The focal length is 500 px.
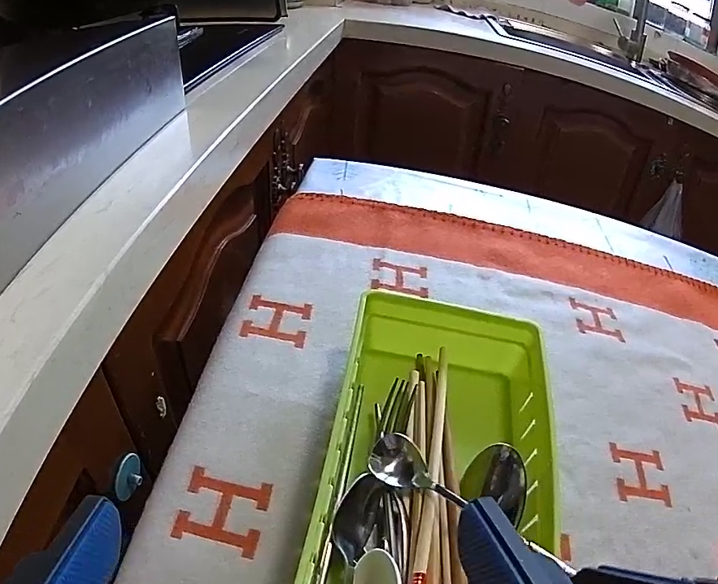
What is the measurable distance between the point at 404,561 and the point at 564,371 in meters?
0.203

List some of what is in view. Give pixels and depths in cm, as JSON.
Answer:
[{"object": "steel stand", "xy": [2, 172], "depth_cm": 20.1}, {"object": "small metal spoon", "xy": [396, 460], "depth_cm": 24.9}, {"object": "lime-green utensil tray", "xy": [449, 318], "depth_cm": 32.0}]

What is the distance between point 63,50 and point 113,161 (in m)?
0.093

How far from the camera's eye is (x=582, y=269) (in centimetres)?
45.5

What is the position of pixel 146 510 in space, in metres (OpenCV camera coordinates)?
(-0.114, 0.117, 0.234)

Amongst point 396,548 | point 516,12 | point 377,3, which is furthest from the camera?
point 516,12

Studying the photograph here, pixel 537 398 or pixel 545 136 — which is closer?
pixel 537 398

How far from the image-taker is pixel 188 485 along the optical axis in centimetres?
24.7

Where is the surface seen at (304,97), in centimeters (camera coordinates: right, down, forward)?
(-7.4, -30.2, 72.8)

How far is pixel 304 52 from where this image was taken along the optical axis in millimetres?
604

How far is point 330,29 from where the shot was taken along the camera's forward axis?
29.60 inches

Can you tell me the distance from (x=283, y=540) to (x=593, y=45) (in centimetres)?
149.7

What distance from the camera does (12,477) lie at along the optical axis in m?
0.160

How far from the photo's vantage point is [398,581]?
193 millimetres

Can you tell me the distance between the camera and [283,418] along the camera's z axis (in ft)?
0.953

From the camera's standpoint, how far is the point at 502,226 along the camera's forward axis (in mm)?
490

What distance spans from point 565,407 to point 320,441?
0.568 ft

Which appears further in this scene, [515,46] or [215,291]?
[515,46]
